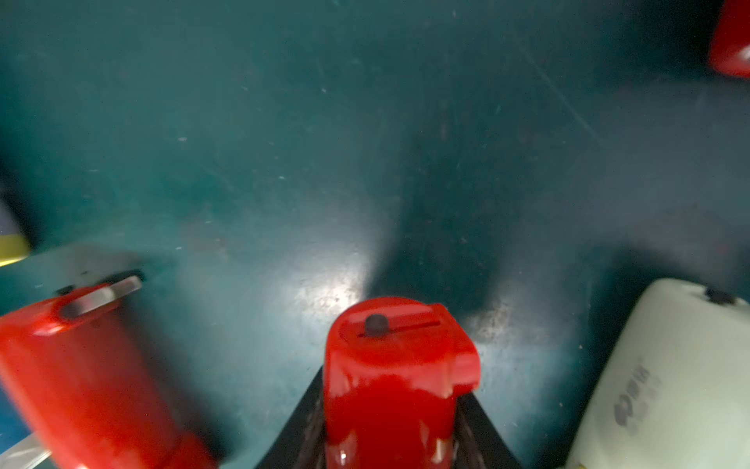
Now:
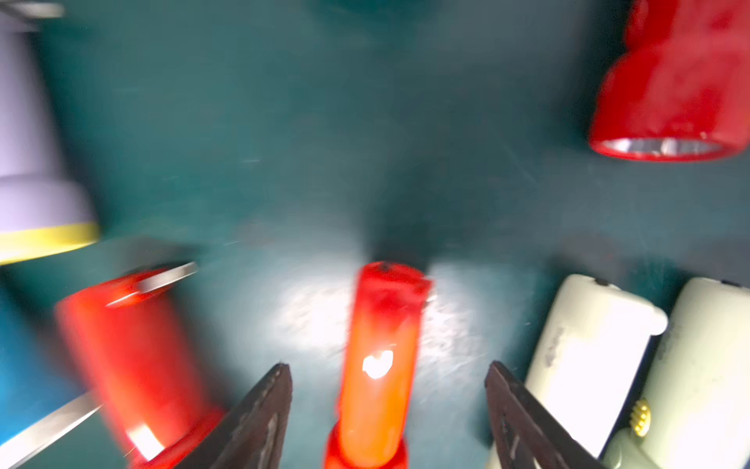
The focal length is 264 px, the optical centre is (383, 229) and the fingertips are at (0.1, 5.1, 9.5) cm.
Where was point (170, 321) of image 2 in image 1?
[120, 341]
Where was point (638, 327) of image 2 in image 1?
out of view
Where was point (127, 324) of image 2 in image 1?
[57, 355]
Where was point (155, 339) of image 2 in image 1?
[97, 368]
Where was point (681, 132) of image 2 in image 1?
out of view
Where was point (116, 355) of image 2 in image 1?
[47, 393]
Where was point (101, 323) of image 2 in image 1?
[23, 357]
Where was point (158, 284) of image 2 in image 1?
[92, 304]
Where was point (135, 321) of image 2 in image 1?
[68, 350]
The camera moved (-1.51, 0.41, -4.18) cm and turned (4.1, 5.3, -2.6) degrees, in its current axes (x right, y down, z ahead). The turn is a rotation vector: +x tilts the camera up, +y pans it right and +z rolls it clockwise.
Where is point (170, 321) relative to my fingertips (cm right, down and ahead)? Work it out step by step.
Same point in image 1: (120, 341)
Lens distortion: small
Without the rotation = (120, 341) rotated by (-4.1, -5.3, 2.6) degrees = (49, 363)
Shift in x = 49 - 170 = -121 px
Pixels from centre = 49 - 383 = -334 px
Depth = (focal length × move right - pixels from centre × move ahead) / shift = (264 × (-1.51) - (-334) × (-4.18)) / (-121) = (-398.64 - 1396.12) / (-121) = -1794.76 / (-121) = 14.8 cm
Right of the camera ≈ -12.0 cm
Down from the camera ≈ 4.9 cm
From the fingertips = (right, down, depth) - fingertips = (-12.0, 4.9, 14.8) - (0.1, 5.1, 9.5) = (-12.1, -0.2, 5.3) cm
Between the fingers? no
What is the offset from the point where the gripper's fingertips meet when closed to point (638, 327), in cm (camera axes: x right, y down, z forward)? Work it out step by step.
Same point in image 1: out of view, so can't triangulate
Depth ≈ 10.9 cm
Right of the camera ≈ 10.6 cm
Down from the camera ≈ 3.8 cm
From the fingertips = (right, down, depth) - fingertips = (10.6, 3.8, 10.9) - (0.1, 5.1, 9.5) = (10.5, -1.3, 1.4) cm
Between the fingers? no
